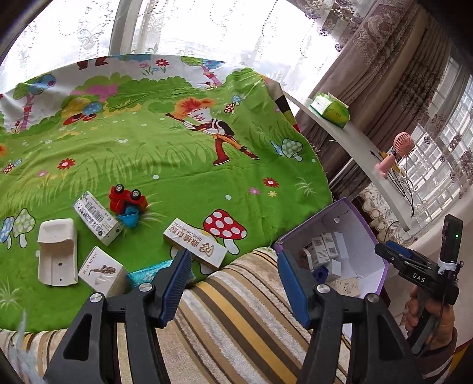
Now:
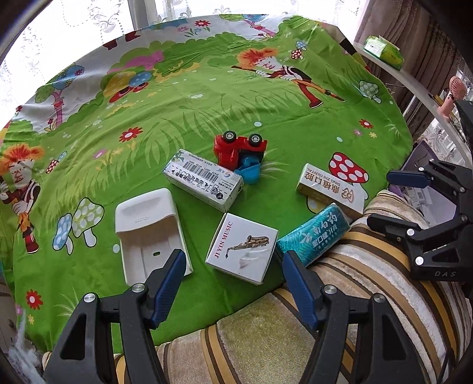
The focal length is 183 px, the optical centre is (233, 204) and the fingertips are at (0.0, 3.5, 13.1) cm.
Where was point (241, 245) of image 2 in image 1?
[98, 269]
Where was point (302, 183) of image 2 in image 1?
[165, 234]
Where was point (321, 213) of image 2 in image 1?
[169, 261]
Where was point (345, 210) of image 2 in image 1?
[202, 262]
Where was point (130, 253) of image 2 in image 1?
[45, 260]
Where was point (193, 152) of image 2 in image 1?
[96, 194]
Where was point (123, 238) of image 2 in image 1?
[42, 247]
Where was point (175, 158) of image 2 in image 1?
[82, 197]
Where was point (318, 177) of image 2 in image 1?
[181, 231]
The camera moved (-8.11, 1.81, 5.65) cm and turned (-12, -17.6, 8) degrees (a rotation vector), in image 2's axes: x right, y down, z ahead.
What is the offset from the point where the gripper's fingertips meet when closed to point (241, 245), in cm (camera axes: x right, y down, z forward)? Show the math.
Match in image 1: (98, 269)
Lens distortion: too large to triangulate
Depth by eye ≈ 12.1 cm
Right of the camera = (x - centre x) × depth / focal length = (241 - 233) × 12.1 / 183 = 0.5 cm
Down from the camera = (y - centre y) × depth / focal length = (245 - 204) × 12.1 / 183 = 2.7 cm
From the fingertips = (right, down, depth) - fingertips = (0.5, 2.7, 12.1) - (0.0, 3.5, 13.1) = (0.5, -0.8, -1.0) cm
Would closing now pinch that exact spot? yes
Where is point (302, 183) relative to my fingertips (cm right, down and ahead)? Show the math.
Match in image 1: (165, 234)
Lens distortion: too large to triangulate
Depth by eye ≈ 17.2 cm
Right of the camera ≈ 6.9 cm
Down from the camera ≈ -2.1 cm
From the fingertips = (right, down, depth) - fingertips = (6.9, -2.1, 17.2) - (0.0, 3.5, 13.1) = (6.9, -5.6, 4.1) cm
Would closing now pinch that exact spot? no
